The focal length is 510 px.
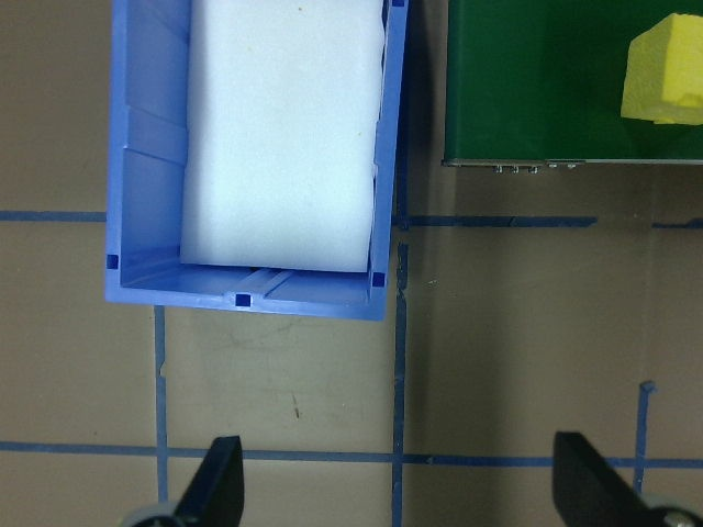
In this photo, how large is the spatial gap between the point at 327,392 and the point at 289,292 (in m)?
0.162

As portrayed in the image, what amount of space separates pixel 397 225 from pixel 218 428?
0.889ft

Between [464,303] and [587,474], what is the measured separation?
1.217 feet

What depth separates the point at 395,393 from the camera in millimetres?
499

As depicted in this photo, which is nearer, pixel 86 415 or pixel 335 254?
pixel 335 254

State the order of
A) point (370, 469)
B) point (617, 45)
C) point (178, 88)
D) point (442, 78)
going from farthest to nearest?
point (370, 469)
point (442, 78)
point (178, 88)
point (617, 45)

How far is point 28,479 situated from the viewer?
528mm

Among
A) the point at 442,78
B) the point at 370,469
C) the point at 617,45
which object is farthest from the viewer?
the point at 370,469

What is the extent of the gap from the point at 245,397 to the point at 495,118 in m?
0.349

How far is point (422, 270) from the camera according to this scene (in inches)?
19.12

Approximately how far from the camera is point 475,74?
39.9 cm

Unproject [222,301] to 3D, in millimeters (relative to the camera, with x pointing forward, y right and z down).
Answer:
(356, -93, 26)

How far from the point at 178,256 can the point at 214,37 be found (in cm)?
19.3

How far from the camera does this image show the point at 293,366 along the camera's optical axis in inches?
19.73

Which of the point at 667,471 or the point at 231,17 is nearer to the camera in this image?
the point at 231,17

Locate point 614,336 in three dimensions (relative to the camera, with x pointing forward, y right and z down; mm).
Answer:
(483, 246, 69)

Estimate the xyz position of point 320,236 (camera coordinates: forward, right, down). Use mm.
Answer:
(453, -32, -24)

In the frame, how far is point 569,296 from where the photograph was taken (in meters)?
0.481

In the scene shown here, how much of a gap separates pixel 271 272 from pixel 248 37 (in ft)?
0.674

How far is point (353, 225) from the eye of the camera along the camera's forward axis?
1.483ft

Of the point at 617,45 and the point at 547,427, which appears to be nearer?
the point at 617,45

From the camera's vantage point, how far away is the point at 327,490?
0.512 metres

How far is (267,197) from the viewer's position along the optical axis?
1.479 feet
